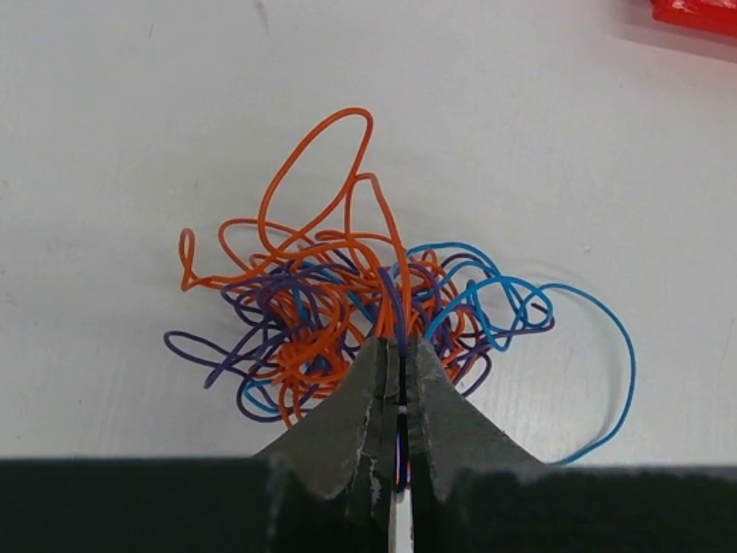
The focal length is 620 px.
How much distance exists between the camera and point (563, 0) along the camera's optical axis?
288 mm

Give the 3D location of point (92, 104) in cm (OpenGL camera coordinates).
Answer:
(-11.3, 7.1, -26.1)

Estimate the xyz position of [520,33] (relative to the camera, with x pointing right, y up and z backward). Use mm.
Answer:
(72, 114, -283)

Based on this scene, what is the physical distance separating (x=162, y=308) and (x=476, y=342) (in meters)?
0.127

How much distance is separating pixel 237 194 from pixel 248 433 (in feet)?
0.316

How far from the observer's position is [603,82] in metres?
0.283

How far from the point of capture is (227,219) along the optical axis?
10.13 inches

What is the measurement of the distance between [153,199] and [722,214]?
0.831 feet

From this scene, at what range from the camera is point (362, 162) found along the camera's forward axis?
0.266 meters

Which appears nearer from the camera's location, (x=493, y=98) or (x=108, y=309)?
(x=108, y=309)

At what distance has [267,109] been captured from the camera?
267 mm

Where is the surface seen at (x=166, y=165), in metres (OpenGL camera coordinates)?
(-0.083, 0.046, -0.259)

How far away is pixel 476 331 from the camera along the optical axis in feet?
0.830

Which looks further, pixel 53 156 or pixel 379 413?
pixel 53 156

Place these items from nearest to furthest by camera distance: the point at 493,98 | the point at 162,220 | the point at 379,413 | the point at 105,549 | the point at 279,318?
1. the point at 105,549
2. the point at 379,413
3. the point at 279,318
4. the point at 162,220
5. the point at 493,98

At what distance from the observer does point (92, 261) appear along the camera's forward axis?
9.86 inches

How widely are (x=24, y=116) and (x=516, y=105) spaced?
0.208 m

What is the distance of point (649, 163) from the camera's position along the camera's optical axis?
0.910 ft

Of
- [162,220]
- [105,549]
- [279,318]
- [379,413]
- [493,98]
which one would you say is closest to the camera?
[105,549]

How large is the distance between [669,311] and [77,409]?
0.249 m

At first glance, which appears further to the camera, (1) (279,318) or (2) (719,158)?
(2) (719,158)

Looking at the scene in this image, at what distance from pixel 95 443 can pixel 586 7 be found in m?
0.288

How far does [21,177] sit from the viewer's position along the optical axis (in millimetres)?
254
